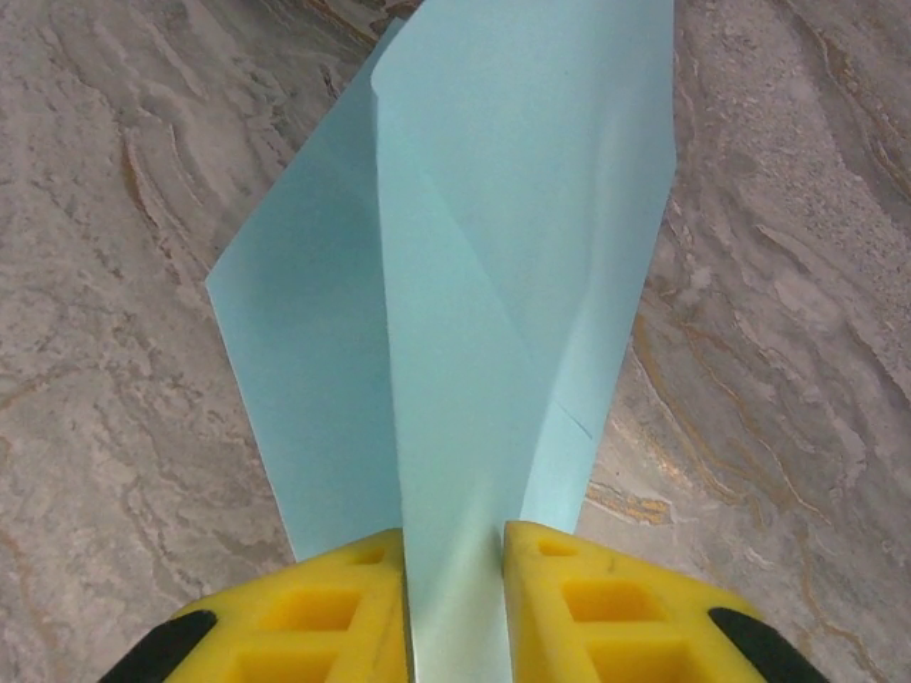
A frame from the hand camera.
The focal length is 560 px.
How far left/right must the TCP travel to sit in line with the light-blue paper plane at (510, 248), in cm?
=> It comes to 1.1 cm right.
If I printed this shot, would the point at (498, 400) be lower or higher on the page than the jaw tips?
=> In the shot, the point at (498, 400) appears higher than the jaw tips.
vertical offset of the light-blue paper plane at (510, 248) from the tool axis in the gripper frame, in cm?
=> Move the gripper 3.8 cm up.
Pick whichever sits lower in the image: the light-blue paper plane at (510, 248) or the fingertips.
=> In the image, the fingertips appear lower than the light-blue paper plane at (510, 248).
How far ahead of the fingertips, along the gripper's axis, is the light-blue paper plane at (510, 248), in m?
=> That'd be 0.052 m.
